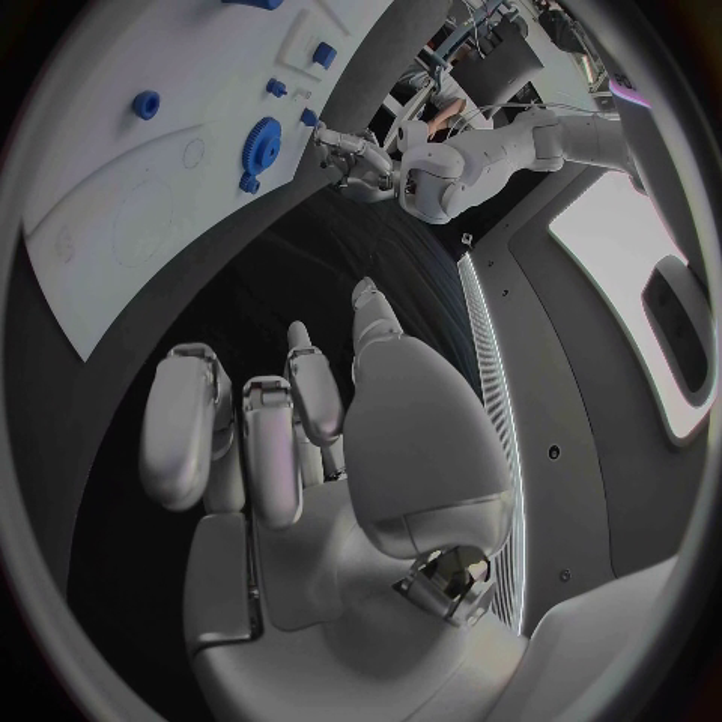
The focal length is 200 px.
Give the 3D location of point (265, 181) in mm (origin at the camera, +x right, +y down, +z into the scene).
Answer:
(-134, -215, 242)

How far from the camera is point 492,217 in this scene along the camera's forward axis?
2.317m

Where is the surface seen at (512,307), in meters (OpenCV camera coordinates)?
(1.594, -0.429, 1.677)

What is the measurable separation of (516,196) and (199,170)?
3.541 metres

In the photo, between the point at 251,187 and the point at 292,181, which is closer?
the point at 251,187

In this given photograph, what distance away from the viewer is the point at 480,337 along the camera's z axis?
1.881 metres

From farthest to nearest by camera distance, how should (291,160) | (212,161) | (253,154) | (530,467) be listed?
(530,467), (291,160), (253,154), (212,161)

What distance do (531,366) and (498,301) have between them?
32.62 inches

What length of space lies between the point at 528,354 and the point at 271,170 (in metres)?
1.941

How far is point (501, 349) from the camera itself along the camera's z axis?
162.1 cm

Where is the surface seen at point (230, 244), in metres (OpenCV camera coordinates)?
(-0.201, -0.151, 0.273)

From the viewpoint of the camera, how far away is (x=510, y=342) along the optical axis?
1556 millimetres

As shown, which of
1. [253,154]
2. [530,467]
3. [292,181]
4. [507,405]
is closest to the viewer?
[253,154]

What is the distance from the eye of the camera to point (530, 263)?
160.3 cm

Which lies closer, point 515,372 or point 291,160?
point 291,160

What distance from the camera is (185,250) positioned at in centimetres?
17.3

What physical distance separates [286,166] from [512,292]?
91.94 inches

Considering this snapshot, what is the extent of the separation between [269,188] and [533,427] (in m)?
1.740

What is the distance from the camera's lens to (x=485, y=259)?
233.8cm

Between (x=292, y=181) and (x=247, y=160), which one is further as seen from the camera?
(x=292, y=181)

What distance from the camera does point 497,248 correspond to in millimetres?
2186

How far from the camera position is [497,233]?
227.4cm

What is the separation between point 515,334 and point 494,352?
248 millimetres
